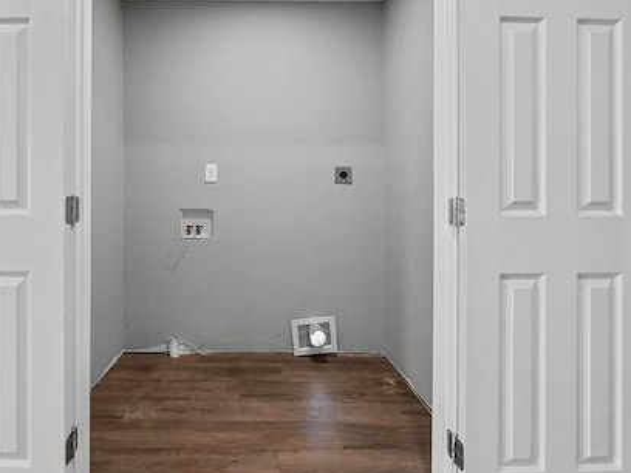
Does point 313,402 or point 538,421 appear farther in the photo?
point 313,402

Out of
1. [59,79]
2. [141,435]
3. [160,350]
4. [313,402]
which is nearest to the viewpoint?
[59,79]

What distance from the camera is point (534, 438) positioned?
6.22ft

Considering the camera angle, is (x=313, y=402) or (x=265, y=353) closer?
(x=313, y=402)

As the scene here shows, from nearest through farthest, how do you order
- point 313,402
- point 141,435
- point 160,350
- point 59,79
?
1. point 59,79
2. point 141,435
3. point 313,402
4. point 160,350

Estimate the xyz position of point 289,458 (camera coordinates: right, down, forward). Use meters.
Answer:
(-0.12, 0.94, 2.46)

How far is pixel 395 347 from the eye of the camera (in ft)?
12.9

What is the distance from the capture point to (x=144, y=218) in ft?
13.0

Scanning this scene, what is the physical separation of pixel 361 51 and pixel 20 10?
284cm

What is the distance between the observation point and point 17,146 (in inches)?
64.9

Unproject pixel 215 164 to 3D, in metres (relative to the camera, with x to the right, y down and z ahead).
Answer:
(-0.73, -0.52, 4.00)

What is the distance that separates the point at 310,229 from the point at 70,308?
251 cm

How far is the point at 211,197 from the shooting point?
13.2 ft

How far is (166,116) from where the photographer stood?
3937 millimetres

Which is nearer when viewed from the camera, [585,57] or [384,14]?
[585,57]

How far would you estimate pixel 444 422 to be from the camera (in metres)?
1.98

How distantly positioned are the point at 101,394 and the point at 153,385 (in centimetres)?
32

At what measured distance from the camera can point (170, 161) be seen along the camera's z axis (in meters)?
3.96

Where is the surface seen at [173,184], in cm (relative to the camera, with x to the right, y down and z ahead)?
(-103, -38, 398)

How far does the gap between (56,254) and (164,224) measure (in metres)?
2.34

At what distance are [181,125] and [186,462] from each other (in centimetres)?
240

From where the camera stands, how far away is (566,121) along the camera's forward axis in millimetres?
1835

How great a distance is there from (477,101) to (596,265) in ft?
2.07
